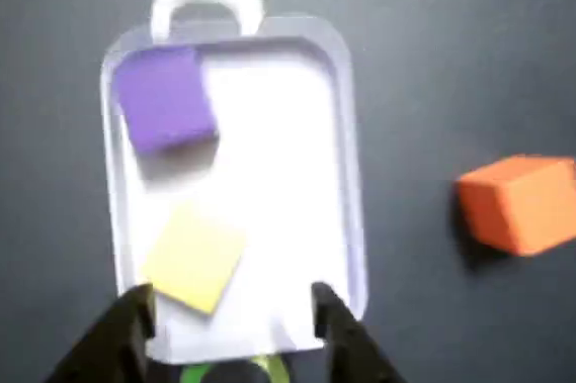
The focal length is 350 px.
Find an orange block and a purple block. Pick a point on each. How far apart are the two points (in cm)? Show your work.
Orange block: pixel (523, 205), depth: about 10.1 cm
Purple block: pixel (163, 98), depth: about 9.5 cm
Offset across the image: about 10.6 cm
Depth offset = 10.1 - 9.5 = 0.6 cm
Total distance = sqrt(offset across the image^2 + depth offset^2) = sqrt(10.6^2 + 0.6^2) = 10.6 cm
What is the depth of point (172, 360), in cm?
11.3
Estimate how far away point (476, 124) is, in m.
0.123
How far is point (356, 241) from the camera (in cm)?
11.3
